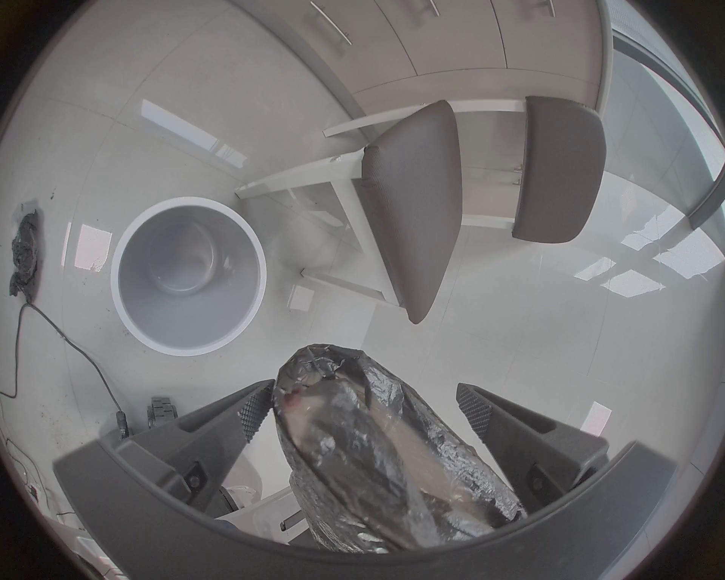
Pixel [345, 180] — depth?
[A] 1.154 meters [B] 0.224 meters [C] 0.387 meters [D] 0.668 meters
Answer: B
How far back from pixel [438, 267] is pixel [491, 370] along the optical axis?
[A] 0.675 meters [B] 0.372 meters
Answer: B
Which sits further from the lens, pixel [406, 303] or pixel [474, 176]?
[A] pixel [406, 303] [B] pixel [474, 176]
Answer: B
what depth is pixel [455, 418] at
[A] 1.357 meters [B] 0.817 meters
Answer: B
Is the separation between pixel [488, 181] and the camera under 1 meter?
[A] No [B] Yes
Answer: B
